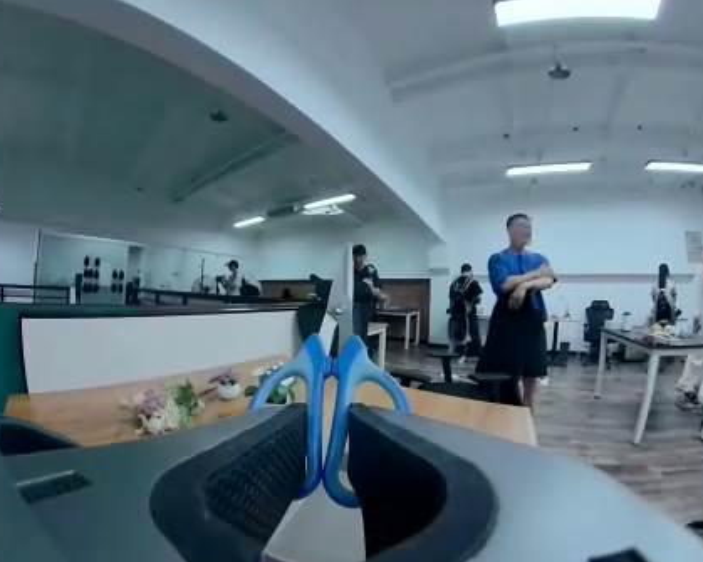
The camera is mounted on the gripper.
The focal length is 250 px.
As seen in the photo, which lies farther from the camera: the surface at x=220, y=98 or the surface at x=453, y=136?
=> the surface at x=453, y=136
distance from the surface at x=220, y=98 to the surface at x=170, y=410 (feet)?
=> 11.6 feet
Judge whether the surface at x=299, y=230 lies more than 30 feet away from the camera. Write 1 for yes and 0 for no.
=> 0
